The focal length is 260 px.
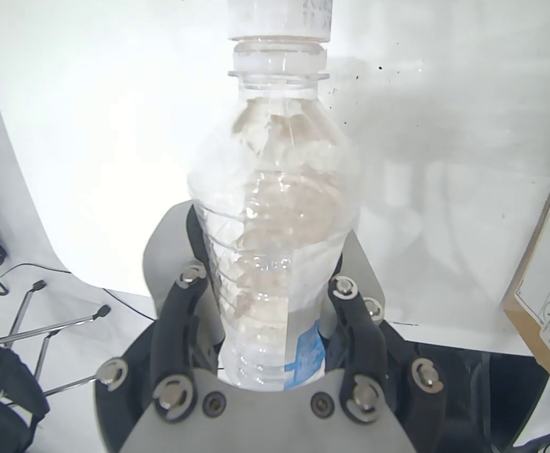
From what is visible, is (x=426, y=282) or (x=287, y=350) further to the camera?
(x=426, y=282)

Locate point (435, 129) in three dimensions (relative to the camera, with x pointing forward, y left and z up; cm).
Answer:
(14.1, -9.0, 5.5)

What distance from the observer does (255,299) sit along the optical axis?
0.326 feet

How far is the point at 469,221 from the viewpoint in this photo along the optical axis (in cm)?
15.7

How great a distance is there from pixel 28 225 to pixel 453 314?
5.670 feet

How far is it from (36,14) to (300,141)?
0.244 metres

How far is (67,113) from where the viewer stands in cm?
19.5

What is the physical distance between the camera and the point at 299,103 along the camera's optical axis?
0.082 meters

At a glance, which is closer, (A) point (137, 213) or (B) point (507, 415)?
(A) point (137, 213)

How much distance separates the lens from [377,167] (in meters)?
0.157

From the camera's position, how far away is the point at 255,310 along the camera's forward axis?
0.336ft

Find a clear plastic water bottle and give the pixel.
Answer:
(276, 193)

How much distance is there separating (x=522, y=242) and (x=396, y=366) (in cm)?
14.7

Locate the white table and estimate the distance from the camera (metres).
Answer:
(98,101), 0.184 metres

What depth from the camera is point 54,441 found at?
2.431 m

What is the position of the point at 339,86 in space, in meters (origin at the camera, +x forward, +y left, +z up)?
(0.143, -0.037, 0.080)

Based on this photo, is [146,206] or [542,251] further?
[146,206]

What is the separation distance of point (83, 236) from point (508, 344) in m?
0.393

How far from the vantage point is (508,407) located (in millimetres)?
548
